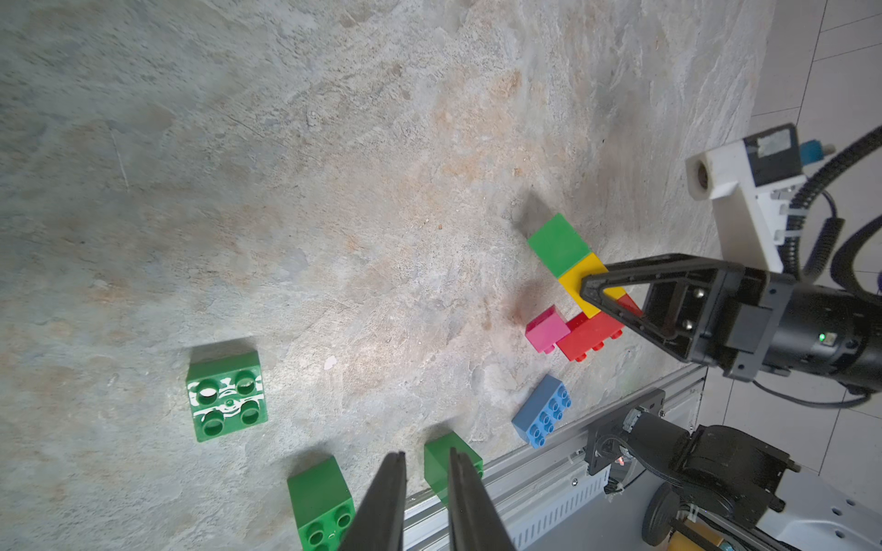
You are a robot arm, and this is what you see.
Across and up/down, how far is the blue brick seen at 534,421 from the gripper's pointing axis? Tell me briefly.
You'd move 4 inches to the right and 6 inches down.
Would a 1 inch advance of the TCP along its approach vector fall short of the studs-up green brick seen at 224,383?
Yes.
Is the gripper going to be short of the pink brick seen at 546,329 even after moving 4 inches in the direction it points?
Yes.
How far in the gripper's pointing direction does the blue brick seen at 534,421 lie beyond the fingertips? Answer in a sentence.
Ignoring sideways offset, the blue brick seen at 534,421 is ahead of the fingertips along the gripper's pointing direction by 6 inches.
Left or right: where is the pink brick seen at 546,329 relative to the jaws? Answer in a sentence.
With respect to the fingers, the pink brick seen at 546,329 is located on the right.
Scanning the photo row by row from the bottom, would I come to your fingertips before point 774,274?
Yes.
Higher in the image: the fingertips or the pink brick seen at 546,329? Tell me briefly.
The pink brick seen at 546,329 is higher in the image.
